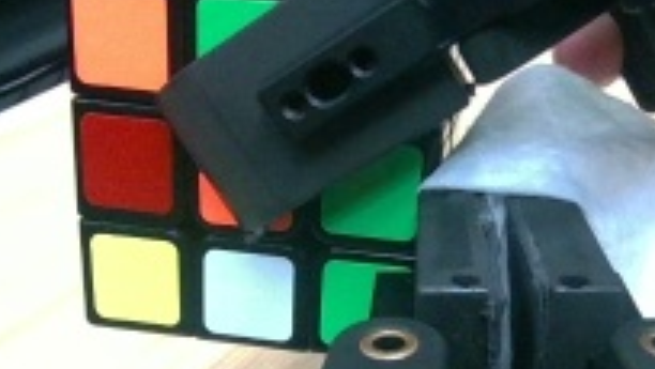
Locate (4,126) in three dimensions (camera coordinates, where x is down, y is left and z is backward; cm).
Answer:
(-3.4, 19.2, -44.9)

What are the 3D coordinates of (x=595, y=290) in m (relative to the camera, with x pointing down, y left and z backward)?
(0.013, -0.033, -0.082)

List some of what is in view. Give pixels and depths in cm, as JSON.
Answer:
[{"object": "crumpled white wet wipe", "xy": [643, 203], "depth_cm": 11.6}]

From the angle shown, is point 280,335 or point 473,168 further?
point 280,335

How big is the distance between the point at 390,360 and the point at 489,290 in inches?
0.70

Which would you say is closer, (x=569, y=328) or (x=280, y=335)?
(x=569, y=328)

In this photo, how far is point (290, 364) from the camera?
0.24m

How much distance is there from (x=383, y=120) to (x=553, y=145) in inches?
1.51

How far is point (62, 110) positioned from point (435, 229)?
0.40 m

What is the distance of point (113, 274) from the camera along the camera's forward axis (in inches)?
6.18

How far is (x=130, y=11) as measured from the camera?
0.459 feet

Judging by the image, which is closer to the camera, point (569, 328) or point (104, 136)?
point (569, 328)

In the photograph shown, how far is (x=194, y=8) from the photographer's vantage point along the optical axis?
136 mm

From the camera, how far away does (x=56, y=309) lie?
0.30 metres

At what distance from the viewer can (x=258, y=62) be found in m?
0.11

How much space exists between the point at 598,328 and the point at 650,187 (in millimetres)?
45

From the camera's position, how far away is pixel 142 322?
159mm

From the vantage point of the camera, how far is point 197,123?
119 mm
